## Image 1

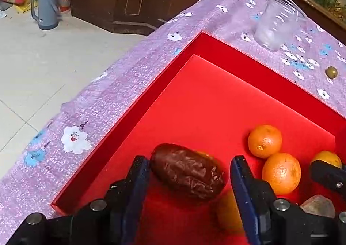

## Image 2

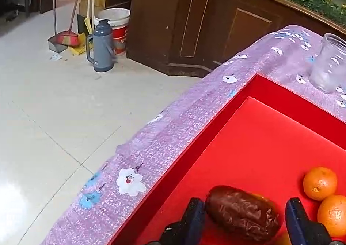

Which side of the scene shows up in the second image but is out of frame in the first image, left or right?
left
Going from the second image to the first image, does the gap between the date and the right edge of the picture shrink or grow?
grow
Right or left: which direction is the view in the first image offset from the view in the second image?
right
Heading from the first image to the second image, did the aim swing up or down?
up
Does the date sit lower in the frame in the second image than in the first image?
yes
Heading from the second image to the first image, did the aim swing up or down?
down
